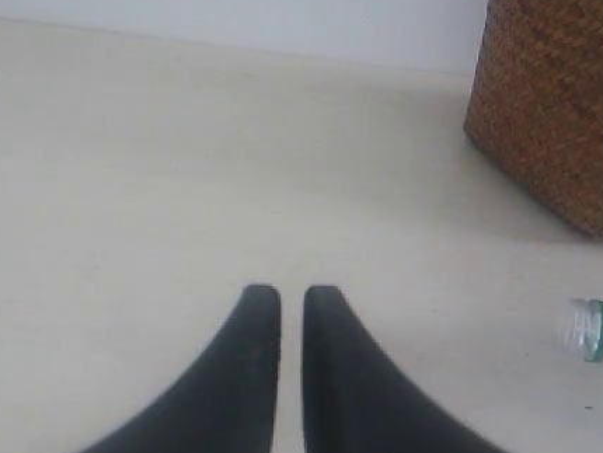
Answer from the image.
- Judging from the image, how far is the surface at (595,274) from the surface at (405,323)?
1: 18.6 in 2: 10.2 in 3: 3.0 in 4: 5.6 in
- 4
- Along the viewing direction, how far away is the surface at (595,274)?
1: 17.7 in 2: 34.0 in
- 1
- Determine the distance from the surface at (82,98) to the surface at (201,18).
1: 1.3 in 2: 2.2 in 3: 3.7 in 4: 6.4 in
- 4
